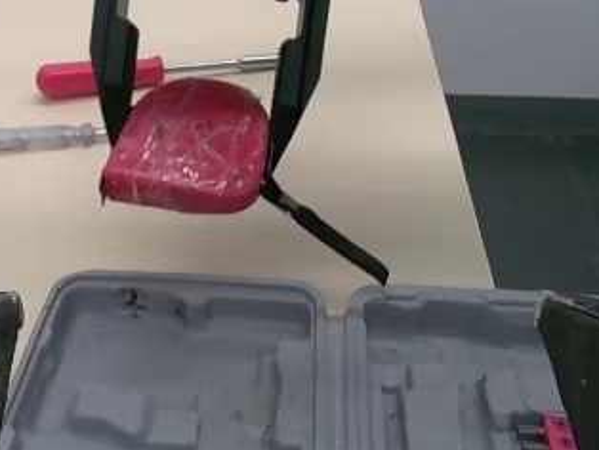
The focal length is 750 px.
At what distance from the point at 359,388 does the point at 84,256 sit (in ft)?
0.526

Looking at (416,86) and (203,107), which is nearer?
(203,107)

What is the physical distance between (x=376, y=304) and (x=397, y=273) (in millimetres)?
46

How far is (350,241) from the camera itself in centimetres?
34.8

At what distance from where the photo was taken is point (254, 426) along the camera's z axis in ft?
0.899

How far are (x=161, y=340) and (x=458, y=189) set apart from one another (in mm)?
183

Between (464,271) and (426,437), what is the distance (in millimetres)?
106

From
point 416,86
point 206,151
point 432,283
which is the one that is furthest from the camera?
point 416,86

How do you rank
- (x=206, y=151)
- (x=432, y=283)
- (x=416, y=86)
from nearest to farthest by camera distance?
(x=206, y=151)
(x=432, y=283)
(x=416, y=86)

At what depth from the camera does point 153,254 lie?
36.6 centimetres

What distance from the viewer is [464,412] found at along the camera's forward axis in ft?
0.922

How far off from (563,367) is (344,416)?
179 millimetres

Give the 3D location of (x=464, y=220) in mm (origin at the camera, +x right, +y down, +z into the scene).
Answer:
(81, -2, 385)

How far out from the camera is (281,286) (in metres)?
0.317

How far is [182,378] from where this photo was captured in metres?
0.291

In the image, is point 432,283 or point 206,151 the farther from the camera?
point 432,283

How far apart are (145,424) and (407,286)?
12.1cm

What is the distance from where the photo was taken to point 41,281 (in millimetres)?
351

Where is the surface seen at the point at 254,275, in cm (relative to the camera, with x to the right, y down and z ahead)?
(-2.1, 2.4, 35.4)

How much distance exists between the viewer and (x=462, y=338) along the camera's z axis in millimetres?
312

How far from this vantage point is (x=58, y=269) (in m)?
0.357

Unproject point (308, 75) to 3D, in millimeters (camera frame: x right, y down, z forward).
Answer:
(3, -54, 276)

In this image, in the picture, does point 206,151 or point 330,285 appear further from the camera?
point 330,285
